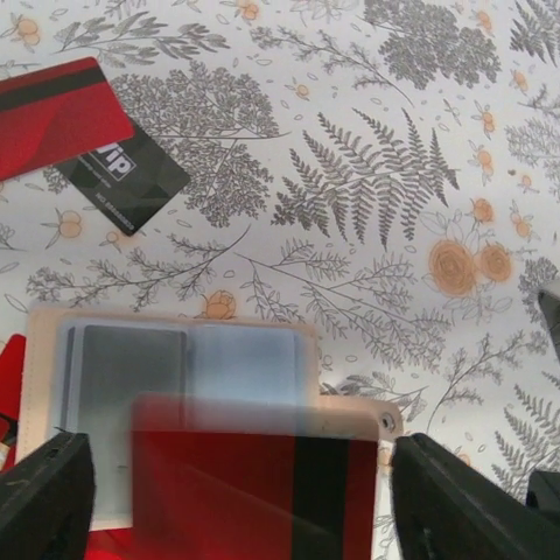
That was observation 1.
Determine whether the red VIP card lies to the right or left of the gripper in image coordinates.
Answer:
Left
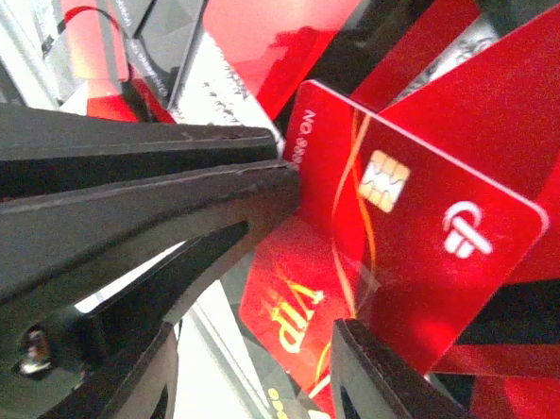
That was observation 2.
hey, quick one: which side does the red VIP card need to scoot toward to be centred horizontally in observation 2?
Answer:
Left
